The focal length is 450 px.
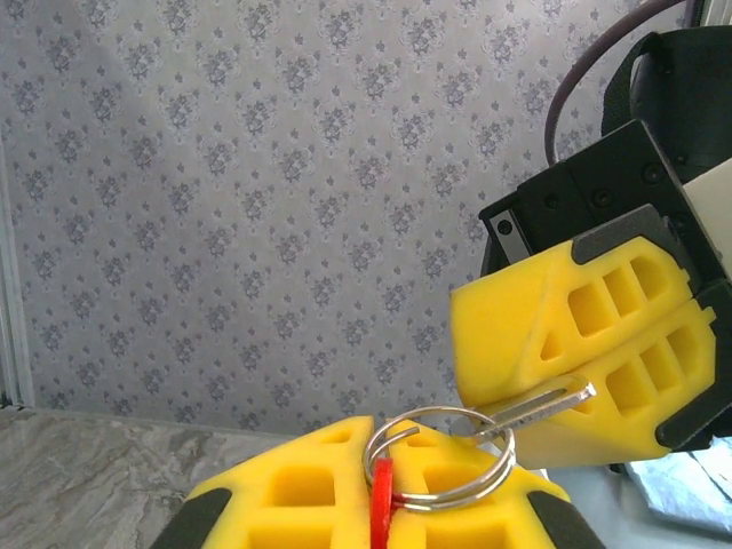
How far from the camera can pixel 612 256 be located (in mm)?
104

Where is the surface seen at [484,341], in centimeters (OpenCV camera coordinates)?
(2.5, 1.4, 9.8)

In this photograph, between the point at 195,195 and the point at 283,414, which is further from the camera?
the point at 283,414

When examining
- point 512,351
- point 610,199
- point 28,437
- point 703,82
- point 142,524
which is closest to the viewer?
point 512,351

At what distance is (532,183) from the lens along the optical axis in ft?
0.513

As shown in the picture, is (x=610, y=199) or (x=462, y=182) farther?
(x=462, y=182)

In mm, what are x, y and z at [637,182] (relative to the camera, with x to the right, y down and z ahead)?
(79, -28, 132)

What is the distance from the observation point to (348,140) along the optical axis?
67.0 cm

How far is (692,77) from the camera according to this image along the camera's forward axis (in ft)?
0.579

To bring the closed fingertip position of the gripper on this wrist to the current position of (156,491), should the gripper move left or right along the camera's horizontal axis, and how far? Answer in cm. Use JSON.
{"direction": "left", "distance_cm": 28.4}

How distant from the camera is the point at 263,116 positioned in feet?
2.180

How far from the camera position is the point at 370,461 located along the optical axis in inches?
2.77

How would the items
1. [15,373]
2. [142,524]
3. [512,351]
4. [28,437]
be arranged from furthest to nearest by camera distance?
[15,373] > [28,437] > [142,524] > [512,351]

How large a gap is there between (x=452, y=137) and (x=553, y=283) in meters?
0.610

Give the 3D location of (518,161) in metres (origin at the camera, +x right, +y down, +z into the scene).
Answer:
(0.220, -0.170, 0.670)

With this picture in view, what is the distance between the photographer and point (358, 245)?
0.711m

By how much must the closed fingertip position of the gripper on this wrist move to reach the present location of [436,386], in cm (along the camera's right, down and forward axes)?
(10.9, 15.4, 67.2)

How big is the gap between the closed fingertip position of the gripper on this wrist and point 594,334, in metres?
0.052

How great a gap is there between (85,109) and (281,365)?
0.502 metres

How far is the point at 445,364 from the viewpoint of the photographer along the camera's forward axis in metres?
0.761

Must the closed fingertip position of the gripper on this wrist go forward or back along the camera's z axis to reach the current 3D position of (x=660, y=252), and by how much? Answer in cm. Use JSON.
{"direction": "forward", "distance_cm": 1.9}

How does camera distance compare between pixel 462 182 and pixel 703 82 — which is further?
pixel 462 182

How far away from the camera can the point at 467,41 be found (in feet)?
2.063

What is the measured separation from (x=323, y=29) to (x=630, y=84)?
541 mm

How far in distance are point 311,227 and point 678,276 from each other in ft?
2.047

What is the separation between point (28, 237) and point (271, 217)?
0.406 metres

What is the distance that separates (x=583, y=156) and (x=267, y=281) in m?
0.639
